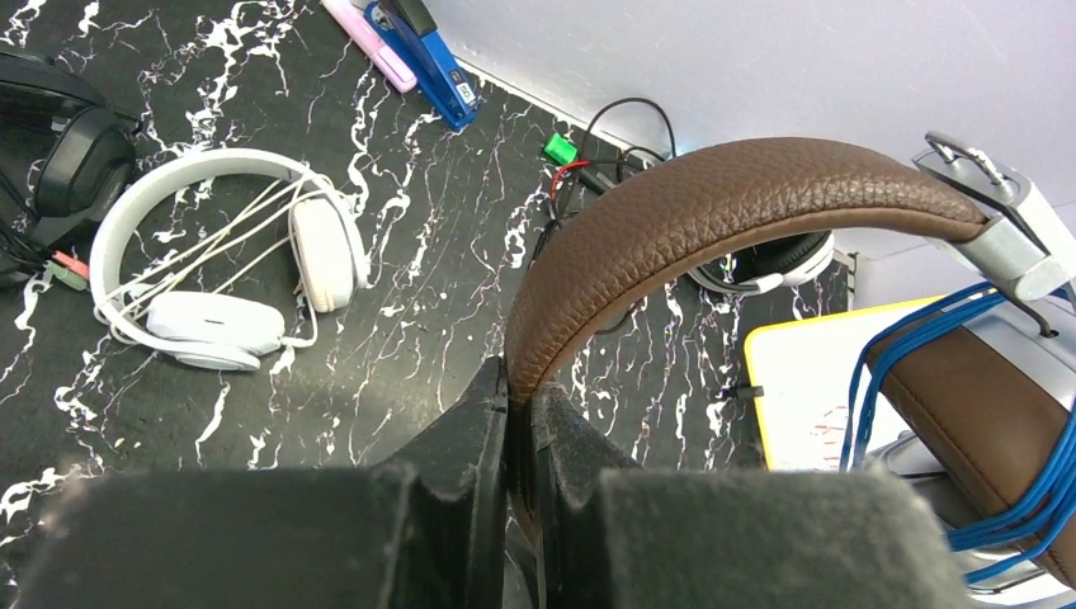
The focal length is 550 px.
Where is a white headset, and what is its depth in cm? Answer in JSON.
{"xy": [215, 330], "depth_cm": 38.0}
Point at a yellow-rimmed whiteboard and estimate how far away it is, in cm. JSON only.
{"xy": [801, 354], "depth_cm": 65.1}
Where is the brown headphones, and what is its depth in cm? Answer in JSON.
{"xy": [745, 193], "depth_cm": 9.8}
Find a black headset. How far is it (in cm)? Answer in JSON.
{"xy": [53, 108], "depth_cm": 37.9}
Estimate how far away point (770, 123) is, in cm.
63.6
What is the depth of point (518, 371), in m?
0.114
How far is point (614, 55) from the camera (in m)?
0.584
